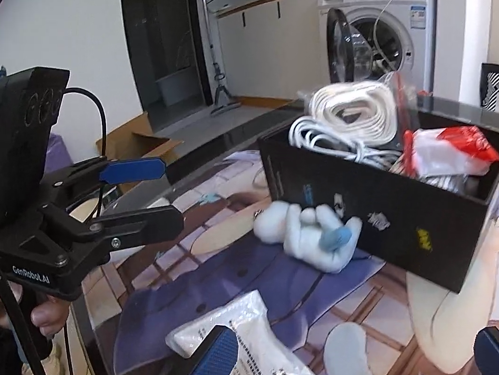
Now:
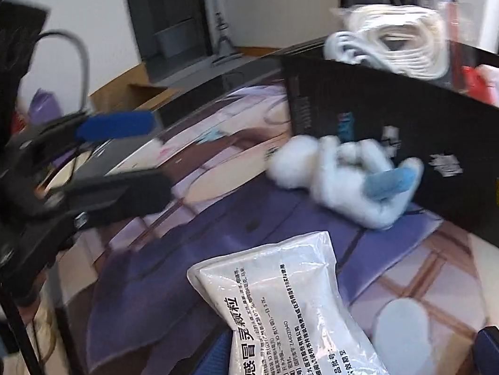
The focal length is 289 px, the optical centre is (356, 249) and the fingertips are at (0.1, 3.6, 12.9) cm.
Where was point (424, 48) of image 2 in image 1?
[375, 117]
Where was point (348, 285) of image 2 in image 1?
[308, 314]
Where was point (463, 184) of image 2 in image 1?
[394, 234]
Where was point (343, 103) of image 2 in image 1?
[305, 176]
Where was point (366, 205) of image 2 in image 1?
[322, 255]
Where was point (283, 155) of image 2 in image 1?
[263, 218]
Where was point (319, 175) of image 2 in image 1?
[288, 234]
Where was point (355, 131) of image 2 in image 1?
[314, 198]
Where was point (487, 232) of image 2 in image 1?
[420, 269]
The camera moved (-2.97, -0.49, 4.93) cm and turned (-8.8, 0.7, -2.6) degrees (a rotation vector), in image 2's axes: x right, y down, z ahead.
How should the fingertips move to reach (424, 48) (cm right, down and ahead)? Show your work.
Match in image 1: (375, 117)
Lens distortion: too large to triangulate
Depth by eye ≈ 16.7 cm
Right of the camera ≈ 4.9 cm
Down from the camera ≈ -14.5 cm
From the fingertips = (right, down, depth) − fingertips = (4.9, -14.5, 16.7) − (0.1, 3.6, 12.9) = (4.8, -18.1, 3.8) cm
Between the fingers? no
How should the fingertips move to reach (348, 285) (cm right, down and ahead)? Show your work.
Match in image 1: (308, 314)
Lens distortion: small
Without the rotation = (308, 314) rotated by (8.8, -0.7, 2.6) degrees = (304, 266)
Shift in x = 304 − 348 = -44 px
Pixels from centre = 304 − 356 = -52 px
Depth = (focal length × move right − pixels from centre × move ahead) ÷ shift = (289 × (-2.97) − (-52) × 4.93) ÷ (-44) = (-858.33 − (-256.36)) ÷ (-44) = -601.97 ÷ (-44) = 13.7 cm
Right of the camera = (x − centre x) × depth ÷ focal length = (348 − 356) × 13.7 ÷ 289 = -0.4 cm
Down from the camera = (y − centre y) × depth ÷ focal length = (285 − 249) × 13.7 ÷ 289 = 1.7 cm
From the fingertips = (right, down, depth) − fingertips = (-0.4, 1.7, 13.7) − (0.1, 3.6, 12.9) = (-0.5, -1.9, 0.8) cm
Between the fingers? maybe
